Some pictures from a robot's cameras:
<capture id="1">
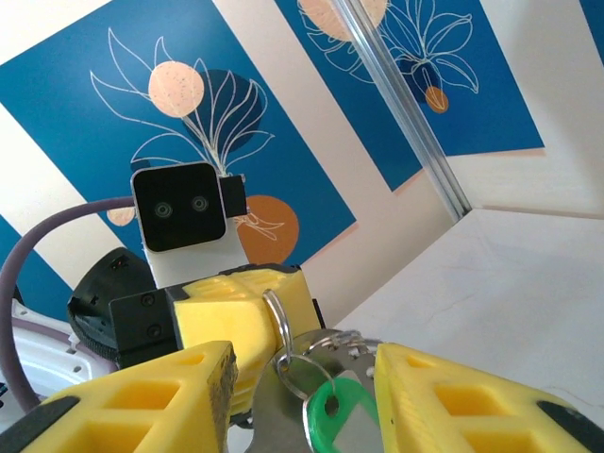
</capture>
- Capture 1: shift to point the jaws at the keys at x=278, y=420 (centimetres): left 0.7 / down 1.7
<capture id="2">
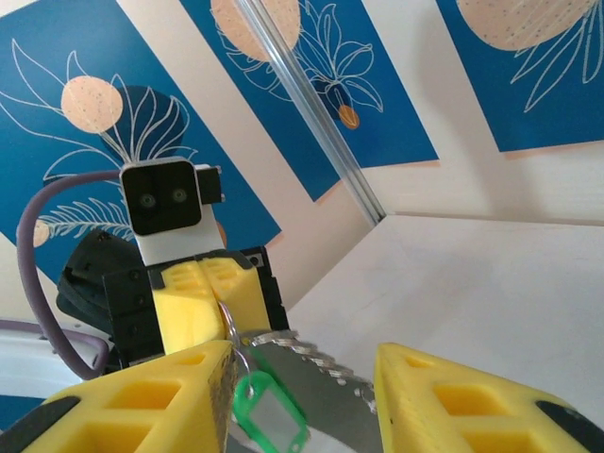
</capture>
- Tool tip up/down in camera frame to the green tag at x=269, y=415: down
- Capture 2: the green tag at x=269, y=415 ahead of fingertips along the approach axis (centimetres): 3.0
